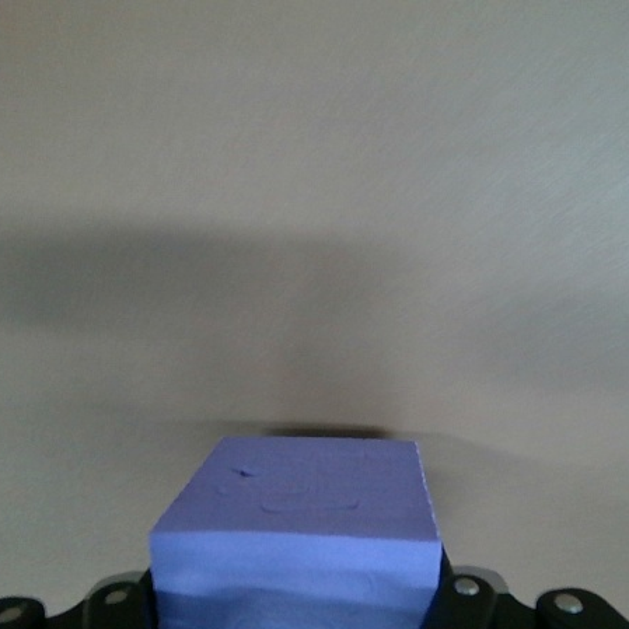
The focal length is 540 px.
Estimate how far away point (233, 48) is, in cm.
16.0
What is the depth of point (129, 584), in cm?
11.5
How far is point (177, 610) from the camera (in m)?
0.109
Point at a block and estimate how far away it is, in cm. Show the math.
Location: (299, 549)
Endpoints: (151, 554), (440, 554)
Apparent span = 440 − 151 = 289 px
Actual span ≈ 5.7 cm
Distance from the camera = focal length × actual span / apparent span = 540 × 5.7 / 289 = 10.7 cm
